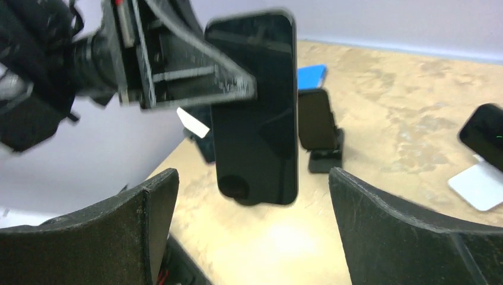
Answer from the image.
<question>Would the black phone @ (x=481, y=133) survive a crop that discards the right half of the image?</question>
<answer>no</answer>
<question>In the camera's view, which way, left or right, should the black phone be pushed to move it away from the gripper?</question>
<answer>right</answer>
